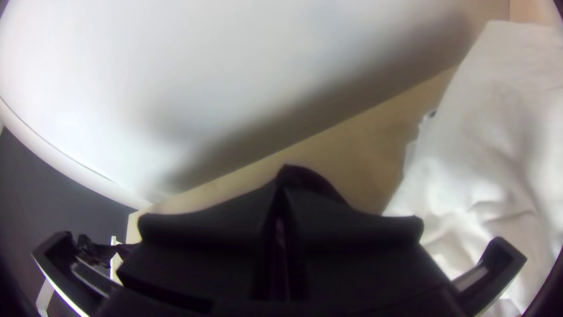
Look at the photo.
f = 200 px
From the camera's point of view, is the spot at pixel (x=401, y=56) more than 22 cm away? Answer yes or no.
yes
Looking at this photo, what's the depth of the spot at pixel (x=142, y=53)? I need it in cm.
30.1 cm
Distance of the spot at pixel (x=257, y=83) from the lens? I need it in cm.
39.9 cm
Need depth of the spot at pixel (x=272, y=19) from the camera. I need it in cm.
29.1 cm
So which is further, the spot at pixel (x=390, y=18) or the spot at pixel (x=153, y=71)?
the spot at pixel (x=153, y=71)
